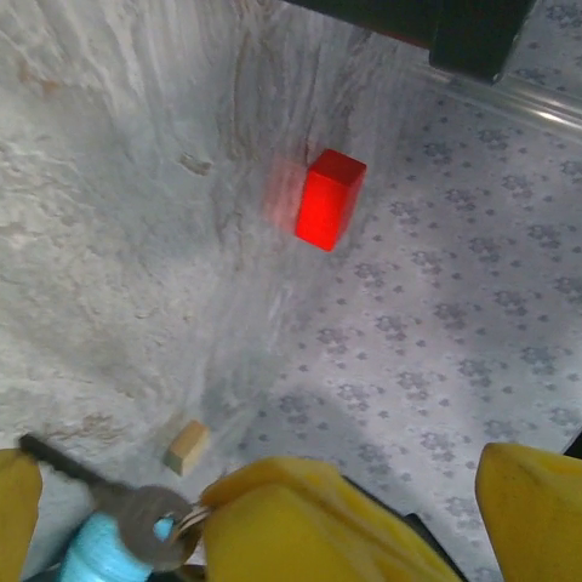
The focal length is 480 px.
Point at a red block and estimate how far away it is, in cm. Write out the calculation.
Position in the image: (334, 178)
Endpoints: (312, 244), (343, 153)
Span in the image = sqrt((343 - 312)**2 + (244 - 153)**2) = 96 px
True span ~ 6.5 cm
Depth = focal length * true span / span in the image = 480 * 6.5 / 96 = 32.5 cm
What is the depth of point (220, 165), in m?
0.197
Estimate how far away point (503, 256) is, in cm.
69.7
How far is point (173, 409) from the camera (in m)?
0.301
